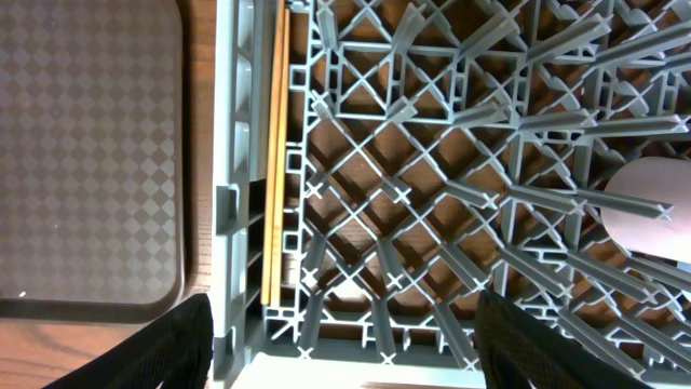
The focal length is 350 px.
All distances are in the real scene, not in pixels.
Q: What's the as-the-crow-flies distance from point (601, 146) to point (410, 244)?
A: Approx. 6.7 inches.
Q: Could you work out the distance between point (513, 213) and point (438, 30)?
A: Approx. 6.3 inches.
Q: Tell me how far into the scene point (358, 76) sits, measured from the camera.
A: Approx. 10.6 inches.
